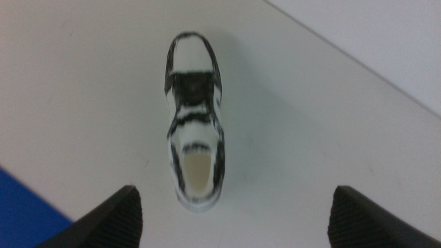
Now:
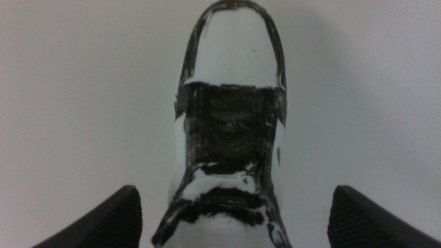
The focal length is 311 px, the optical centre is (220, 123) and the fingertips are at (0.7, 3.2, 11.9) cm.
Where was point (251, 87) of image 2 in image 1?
[200, 72]
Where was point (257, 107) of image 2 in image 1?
[204, 80]
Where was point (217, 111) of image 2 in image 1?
[186, 84]
